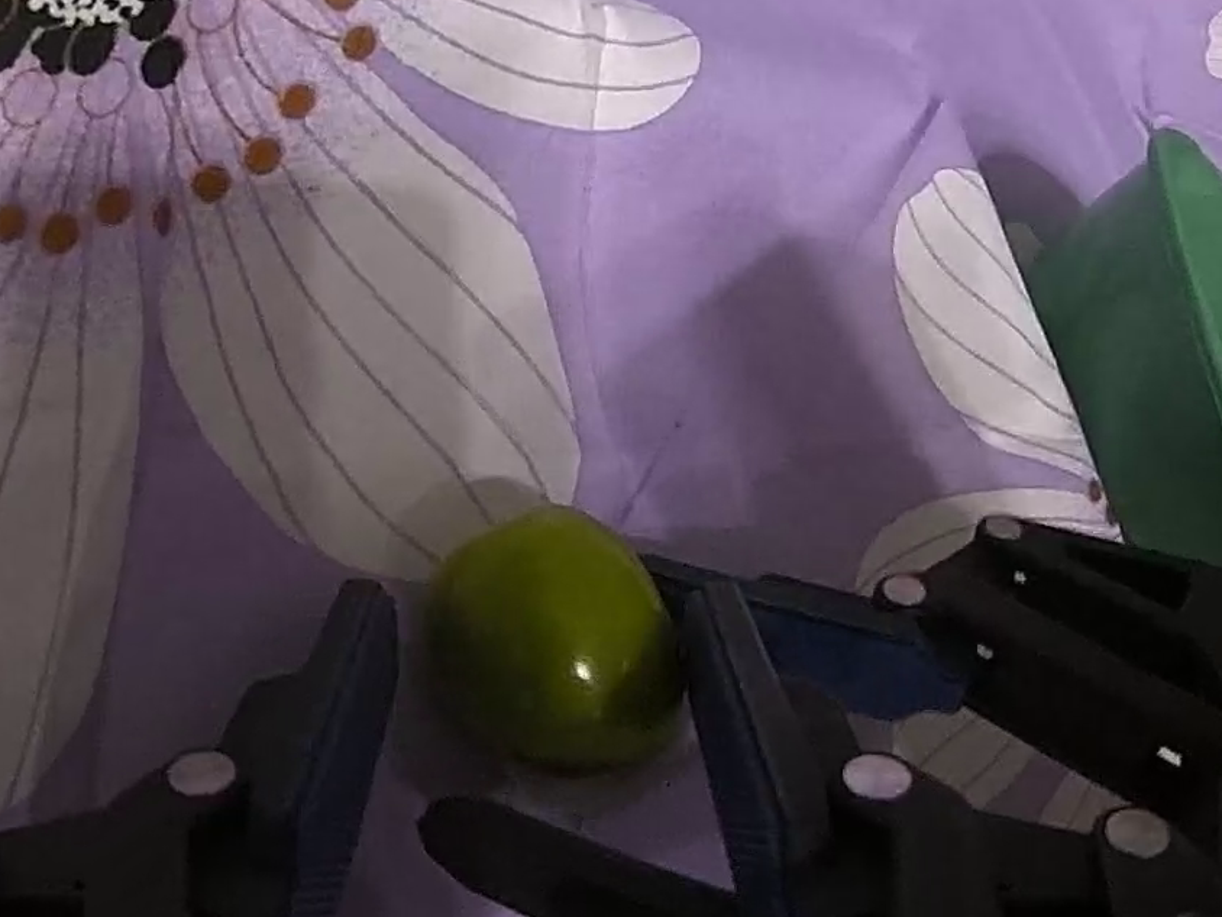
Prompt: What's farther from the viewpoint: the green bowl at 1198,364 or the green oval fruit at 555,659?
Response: green bowl

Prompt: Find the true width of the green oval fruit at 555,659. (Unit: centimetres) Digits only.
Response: 3.5

